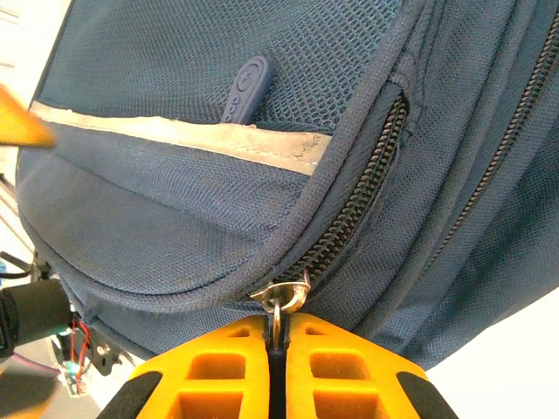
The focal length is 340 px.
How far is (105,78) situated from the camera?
15.1cm

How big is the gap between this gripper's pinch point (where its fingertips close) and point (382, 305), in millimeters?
30

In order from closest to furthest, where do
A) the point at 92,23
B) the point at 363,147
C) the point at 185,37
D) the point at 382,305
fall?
the point at 363,147 → the point at 382,305 → the point at 185,37 → the point at 92,23

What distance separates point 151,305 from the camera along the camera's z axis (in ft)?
0.285

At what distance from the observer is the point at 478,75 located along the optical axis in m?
0.091

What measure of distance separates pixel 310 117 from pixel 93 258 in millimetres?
80

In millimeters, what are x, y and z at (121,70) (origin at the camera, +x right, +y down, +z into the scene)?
(-66, -58, 145)

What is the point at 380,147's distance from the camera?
78 mm

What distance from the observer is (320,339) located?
7.6 cm

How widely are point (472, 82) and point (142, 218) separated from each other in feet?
0.336

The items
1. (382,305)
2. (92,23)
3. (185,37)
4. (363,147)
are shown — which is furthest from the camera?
(92,23)

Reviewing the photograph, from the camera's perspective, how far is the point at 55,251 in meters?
0.121

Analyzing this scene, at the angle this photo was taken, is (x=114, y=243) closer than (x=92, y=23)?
Yes

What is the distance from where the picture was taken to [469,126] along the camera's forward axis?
3.70 inches

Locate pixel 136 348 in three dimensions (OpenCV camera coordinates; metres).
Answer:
(-0.053, 0.053, 0.129)

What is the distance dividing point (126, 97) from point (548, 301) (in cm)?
20.5

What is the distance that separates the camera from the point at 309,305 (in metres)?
0.094

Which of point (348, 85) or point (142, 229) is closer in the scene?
point (348, 85)

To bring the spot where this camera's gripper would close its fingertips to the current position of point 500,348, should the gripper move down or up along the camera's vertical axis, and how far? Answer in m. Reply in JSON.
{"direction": "down", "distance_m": 0.036}

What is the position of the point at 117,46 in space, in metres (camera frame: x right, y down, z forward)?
(-0.071, -0.072, 0.152)

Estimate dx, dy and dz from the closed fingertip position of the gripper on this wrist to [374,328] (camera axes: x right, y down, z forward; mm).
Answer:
(27, 1, 5)

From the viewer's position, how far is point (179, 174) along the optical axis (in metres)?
0.101

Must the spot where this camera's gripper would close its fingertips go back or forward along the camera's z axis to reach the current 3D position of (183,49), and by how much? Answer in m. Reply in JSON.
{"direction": "forward", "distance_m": 0.031}

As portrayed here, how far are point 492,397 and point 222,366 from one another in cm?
16.7

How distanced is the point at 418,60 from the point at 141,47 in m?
0.113

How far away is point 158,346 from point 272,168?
83 mm
